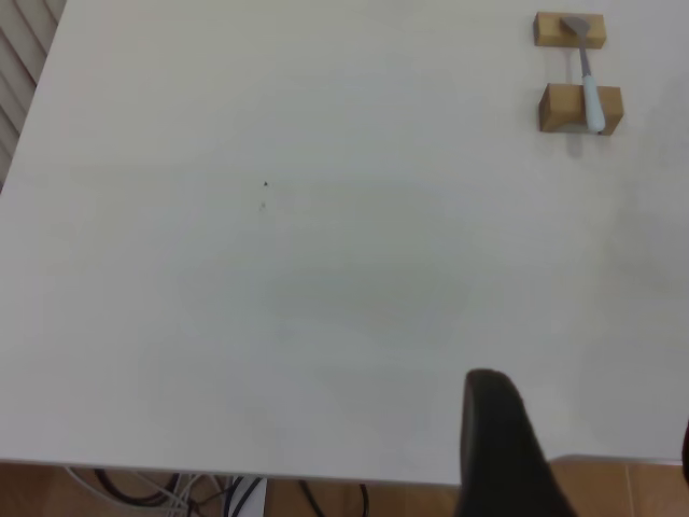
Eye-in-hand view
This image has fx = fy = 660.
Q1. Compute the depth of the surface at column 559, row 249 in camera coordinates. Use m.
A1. ~0.530 m

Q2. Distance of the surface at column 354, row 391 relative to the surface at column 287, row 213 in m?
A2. ~0.160 m

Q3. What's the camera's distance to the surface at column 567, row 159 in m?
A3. ~0.568 m

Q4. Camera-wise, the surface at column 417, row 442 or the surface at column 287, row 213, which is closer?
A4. the surface at column 417, row 442

